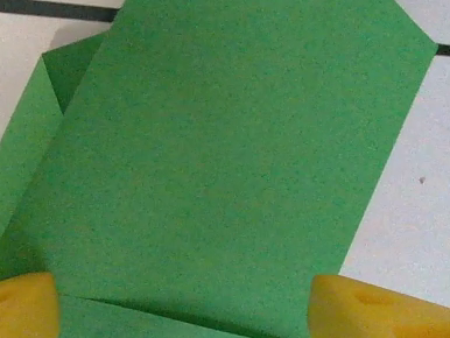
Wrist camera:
Operator: whats the distance gripper tips -> the green paper @ x=206, y=175
[centimeters]
Robot: 3.0
